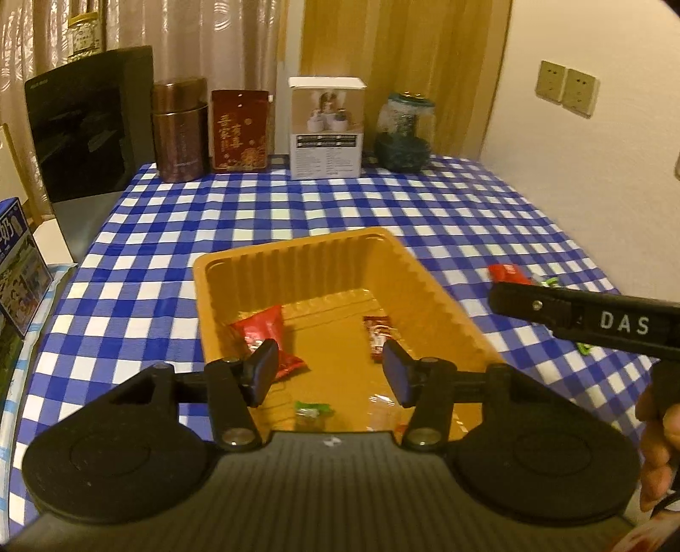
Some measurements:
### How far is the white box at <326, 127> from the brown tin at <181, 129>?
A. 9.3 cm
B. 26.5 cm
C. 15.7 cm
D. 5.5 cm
B.

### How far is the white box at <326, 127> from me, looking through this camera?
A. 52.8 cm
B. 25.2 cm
A.

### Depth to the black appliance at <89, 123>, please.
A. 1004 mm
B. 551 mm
B.

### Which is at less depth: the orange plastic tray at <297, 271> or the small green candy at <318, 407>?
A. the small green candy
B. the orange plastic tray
A.

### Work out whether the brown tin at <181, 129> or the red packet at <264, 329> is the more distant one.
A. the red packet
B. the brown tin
B.

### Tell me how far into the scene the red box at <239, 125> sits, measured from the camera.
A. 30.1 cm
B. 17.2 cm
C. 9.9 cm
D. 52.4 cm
D.

